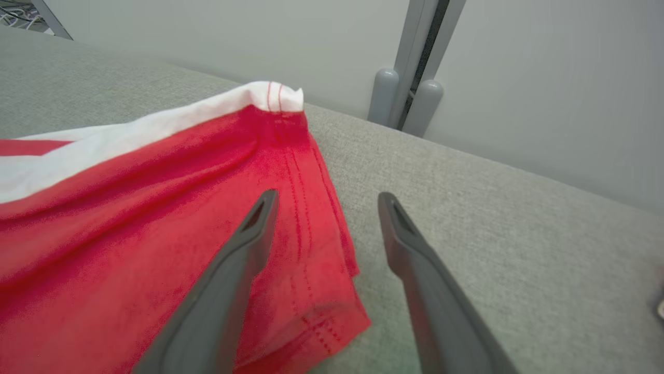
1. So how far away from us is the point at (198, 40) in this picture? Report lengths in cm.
The point at (198, 40) sits about 48.7 centimeters away.
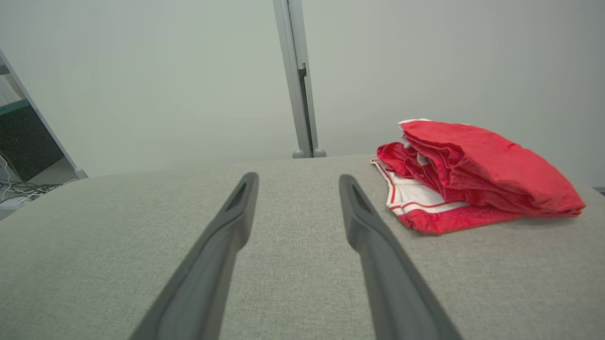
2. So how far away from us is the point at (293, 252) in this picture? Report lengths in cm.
The point at (293, 252) sits about 25.1 centimeters away.
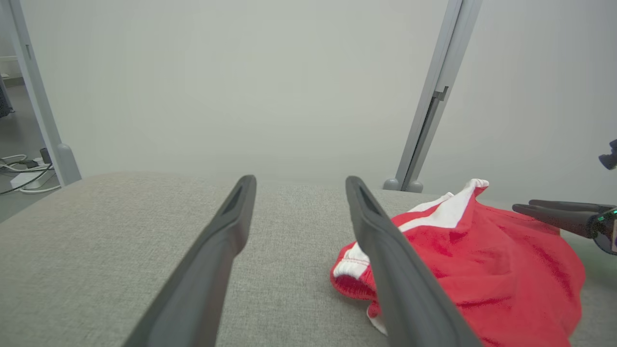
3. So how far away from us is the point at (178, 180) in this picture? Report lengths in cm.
The point at (178, 180) sits about 35.8 centimeters away.
